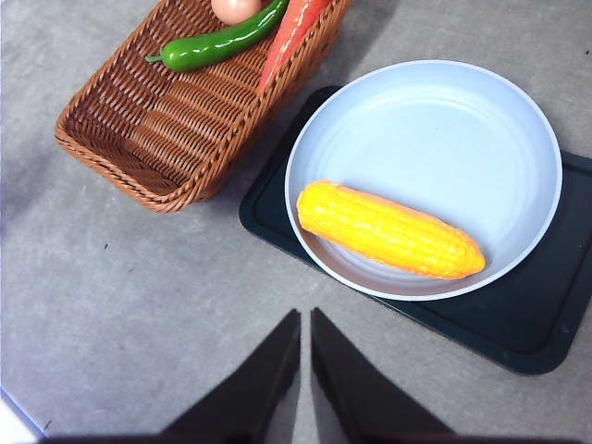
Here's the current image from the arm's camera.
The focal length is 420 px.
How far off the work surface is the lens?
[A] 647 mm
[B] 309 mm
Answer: B
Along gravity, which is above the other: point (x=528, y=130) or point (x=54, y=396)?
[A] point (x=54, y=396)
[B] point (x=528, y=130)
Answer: B
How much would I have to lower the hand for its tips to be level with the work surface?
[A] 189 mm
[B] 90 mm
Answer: A
